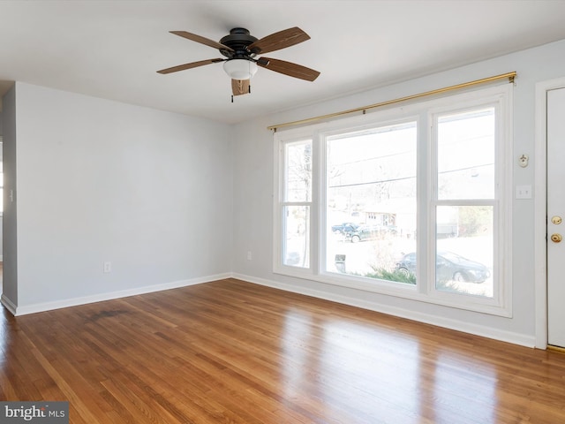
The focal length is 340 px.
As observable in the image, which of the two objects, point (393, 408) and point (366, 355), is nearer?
point (393, 408)

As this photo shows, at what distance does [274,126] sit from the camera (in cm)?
493

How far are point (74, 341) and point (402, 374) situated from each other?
8.86 ft

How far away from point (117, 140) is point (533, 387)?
4824 mm

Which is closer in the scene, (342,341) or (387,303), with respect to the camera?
(342,341)

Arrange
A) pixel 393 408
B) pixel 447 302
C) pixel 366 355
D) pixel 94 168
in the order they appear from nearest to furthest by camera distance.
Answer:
pixel 393 408 < pixel 366 355 < pixel 447 302 < pixel 94 168

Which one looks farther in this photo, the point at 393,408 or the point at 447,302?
the point at 447,302

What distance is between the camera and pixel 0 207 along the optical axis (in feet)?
23.8

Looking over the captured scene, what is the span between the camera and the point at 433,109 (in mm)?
3453

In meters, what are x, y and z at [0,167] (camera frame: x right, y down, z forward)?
(-5.76, -0.91, 6.99)

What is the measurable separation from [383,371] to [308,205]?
259 centimetres

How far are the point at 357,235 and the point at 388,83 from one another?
1772mm

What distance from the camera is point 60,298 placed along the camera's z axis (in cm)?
399

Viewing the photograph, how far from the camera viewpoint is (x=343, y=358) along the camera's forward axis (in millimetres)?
2650

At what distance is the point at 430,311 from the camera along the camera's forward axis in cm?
346

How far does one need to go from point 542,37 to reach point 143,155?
4463 millimetres

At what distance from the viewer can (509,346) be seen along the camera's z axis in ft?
9.40

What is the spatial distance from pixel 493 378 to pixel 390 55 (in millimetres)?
2657

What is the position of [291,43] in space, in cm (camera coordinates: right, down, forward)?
(6, -109, 222)

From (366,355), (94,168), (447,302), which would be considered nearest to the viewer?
(366,355)

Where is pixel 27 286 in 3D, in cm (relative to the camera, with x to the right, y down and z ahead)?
(-280, 82, 377)

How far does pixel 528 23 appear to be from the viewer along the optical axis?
8.17 ft

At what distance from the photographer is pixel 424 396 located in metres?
2.11
